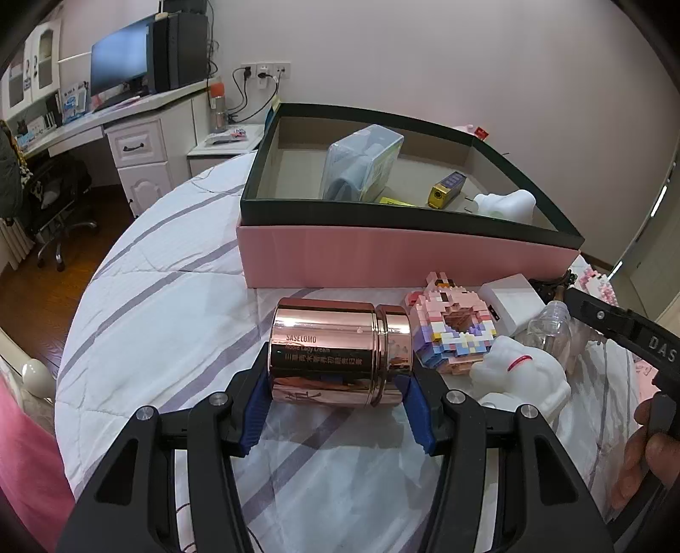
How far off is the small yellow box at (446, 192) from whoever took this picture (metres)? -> 0.219
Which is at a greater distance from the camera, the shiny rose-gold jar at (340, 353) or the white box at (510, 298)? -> white box
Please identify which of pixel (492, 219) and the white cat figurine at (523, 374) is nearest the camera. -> white cat figurine at (523, 374)
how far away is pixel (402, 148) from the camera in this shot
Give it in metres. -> 0.312
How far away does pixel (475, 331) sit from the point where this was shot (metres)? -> 0.128
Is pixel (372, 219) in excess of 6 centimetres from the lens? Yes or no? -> yes
